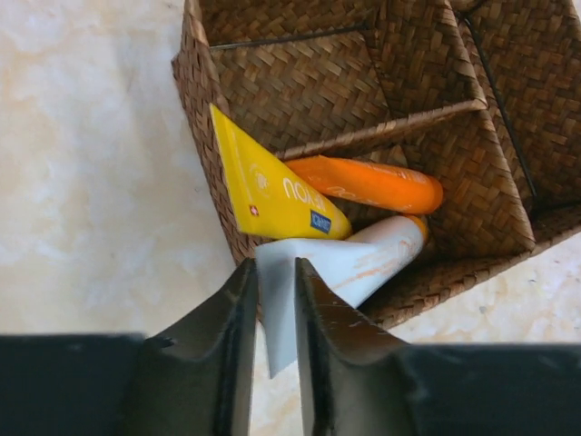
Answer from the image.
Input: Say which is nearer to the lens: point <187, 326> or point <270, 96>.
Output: Point <187, 326>.
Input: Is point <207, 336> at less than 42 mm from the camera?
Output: No.
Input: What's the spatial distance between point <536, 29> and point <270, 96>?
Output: Approx. 206 mm.
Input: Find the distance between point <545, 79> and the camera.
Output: Approx. 301 mm.
